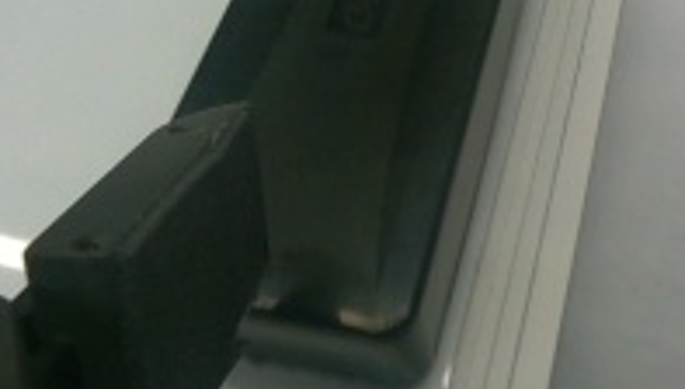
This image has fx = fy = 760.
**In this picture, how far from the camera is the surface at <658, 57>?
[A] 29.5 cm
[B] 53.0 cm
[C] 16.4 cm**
[C] 16.4 cm

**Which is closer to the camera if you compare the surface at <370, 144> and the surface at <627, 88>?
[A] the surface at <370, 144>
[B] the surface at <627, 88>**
[A] the surface at <370, 144>

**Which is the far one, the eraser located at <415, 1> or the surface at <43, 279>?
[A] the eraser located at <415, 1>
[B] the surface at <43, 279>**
[A] the eraser located at <415, 1>

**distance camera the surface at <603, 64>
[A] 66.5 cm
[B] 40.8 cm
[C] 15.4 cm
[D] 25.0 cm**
[C] 15.4 cm

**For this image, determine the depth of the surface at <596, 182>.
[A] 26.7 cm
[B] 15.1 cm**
[B] 15.1 cm

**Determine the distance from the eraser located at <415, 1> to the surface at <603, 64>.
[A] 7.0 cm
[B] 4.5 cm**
[B] 4.5 cm

